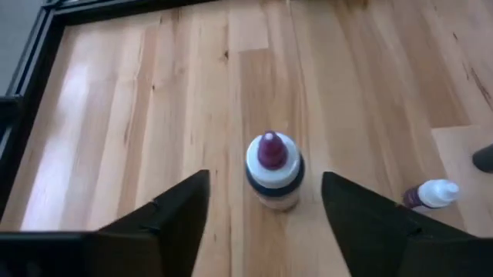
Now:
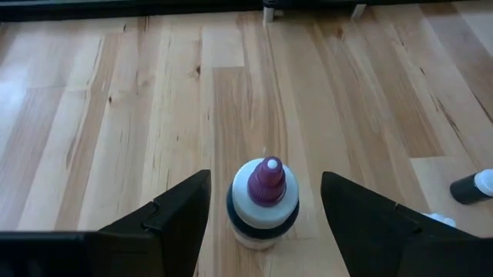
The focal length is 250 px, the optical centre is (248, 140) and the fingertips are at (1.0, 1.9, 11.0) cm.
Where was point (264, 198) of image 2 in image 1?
[270, 163]
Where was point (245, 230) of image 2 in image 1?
[259, 189]
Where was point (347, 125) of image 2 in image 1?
[368, 98]
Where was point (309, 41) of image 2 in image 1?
[332, 15]
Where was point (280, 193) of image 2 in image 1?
[282, 159]
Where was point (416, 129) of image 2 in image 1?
[441, 99]
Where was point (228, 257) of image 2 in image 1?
[254, 215]
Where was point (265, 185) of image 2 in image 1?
[268, 153]
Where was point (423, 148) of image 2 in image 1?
[447, 118]
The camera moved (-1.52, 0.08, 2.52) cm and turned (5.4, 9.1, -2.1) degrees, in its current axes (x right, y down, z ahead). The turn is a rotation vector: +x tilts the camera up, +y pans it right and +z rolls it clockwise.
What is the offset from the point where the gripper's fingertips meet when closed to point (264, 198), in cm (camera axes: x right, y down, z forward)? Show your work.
Same point in image 1: (270, 163)
Lens distortion: small
Without the rotation = (270, 163) rotated by (-5.4, -9.1, 2.1) degrees = (229, 187)
Parallax in x = 229 - 264 = -35 px
Pixels from centre = 229 - 248 = -19 px
Depth = (focal length · move right - pixels from centre · move ahead) / parallax = (250 · (-1.52) - (-19) · 2.52) / (-35) = (-380 - (-47.88)) / (-35) = -332.12 / (-35) = 9.5 cm
Right of the camera = (x - centre x) · depth / focal length = (264 - 248) · 9.5 / 250 = 0.6 cm
Down from the camera = (y - centre y) · depth / focal length = (198 - 140) · 9.5 / 250 = 2.2 cm
Offset = (right, down, depth) - fingertips = (0.6, 2.2, 9.5) - (1.0, 1.9, 11.0) = (-0.4, 0.3, -1.5) cm
If I closed now, would that point be between the fingertips? yes
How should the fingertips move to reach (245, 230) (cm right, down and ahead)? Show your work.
Same point in image 1: (259, 189)
Lens distortion: small
Without the rotation = (259, 189) rotated by (-5.4, -9.1, 2.1) degrees = (217, 214)
Parallax in x = 217 - 245 = -28 px
Pixels from centre = 217 - 248 = -31 px
Depth = (focal length · move right - pixels from centre · move ahead) / parallax = (250 · (-1.52) - (-31) · 2.52) / (-28) = (-380 - (-78.12)) / (-28) = -301.88 / (-28) = 10.8 cm
Right of the camera = (x - centre x) · depth / focal length = (245 - 248) · 10.8 / 250 = -0.1 cm
Down from the camera = (y - centre y) · depth / focal length = (230 - 140) · 10.8 / 250 = 3.9 cm
Offset = (right, down, depth) - fingertips = (-0.1, 3.9, 10.8) - (1.0, 1.9, 11.0) = (-1.1, 2.0, -0.2) cm
If I closed now, would that point be between the fingertips? no
